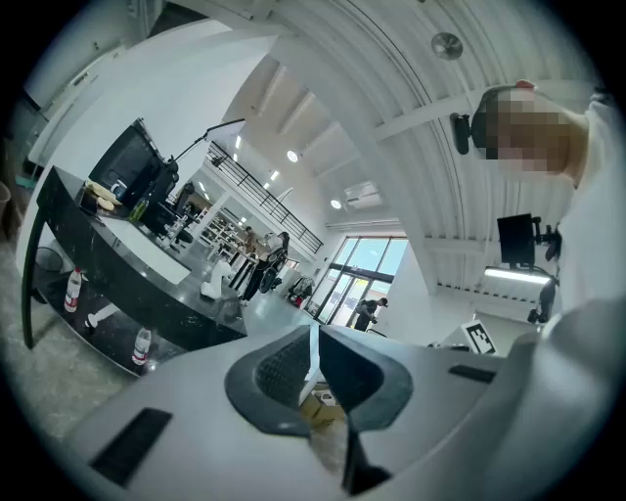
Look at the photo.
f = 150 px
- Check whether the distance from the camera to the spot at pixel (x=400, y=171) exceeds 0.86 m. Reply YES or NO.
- YES
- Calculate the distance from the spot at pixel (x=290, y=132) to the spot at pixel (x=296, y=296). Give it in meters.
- ~7.65 m
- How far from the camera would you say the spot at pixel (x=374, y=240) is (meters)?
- ~6.34 m
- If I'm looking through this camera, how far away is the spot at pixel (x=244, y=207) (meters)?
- ~5.95 m
